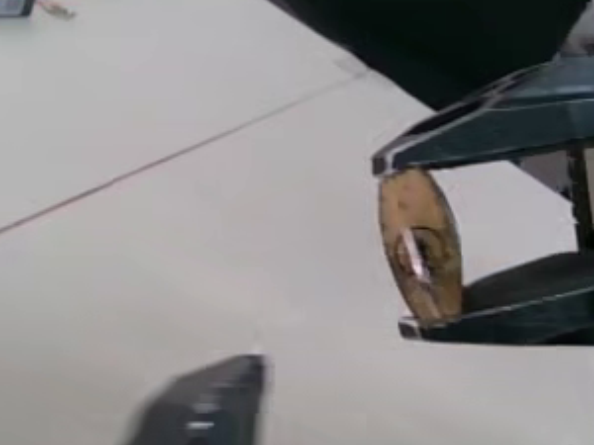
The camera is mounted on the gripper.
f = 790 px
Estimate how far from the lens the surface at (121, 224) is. approximately 339 millimeters
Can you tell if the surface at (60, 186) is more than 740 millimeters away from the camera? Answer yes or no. no
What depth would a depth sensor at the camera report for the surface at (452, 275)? approximately 113 millimeters
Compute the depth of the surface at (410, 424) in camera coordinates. approximately 309 millimeters
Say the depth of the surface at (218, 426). approximately 80 millimeters
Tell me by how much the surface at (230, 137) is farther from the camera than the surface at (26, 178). approximately 131 millimeters
